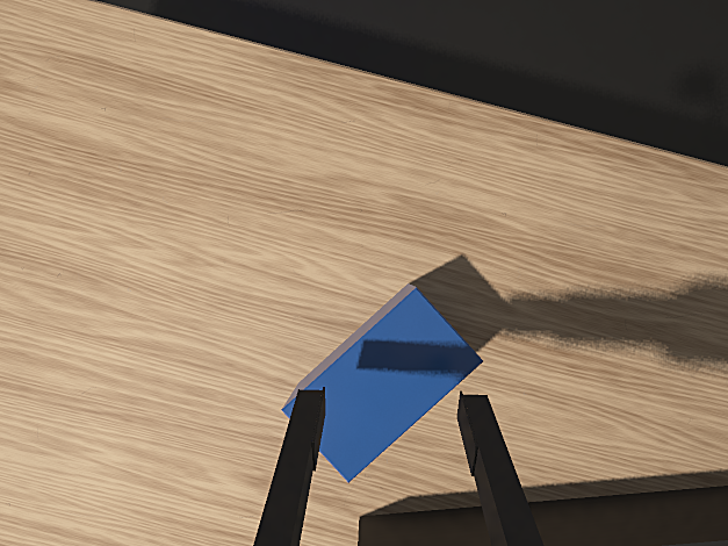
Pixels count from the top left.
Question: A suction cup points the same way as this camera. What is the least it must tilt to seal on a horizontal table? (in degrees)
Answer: around 1°

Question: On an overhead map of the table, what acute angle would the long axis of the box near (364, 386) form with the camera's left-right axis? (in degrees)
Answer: around 42°

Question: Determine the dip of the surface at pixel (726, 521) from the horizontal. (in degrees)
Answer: around 90°

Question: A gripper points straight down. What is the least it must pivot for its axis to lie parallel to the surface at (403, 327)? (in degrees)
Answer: around 90°

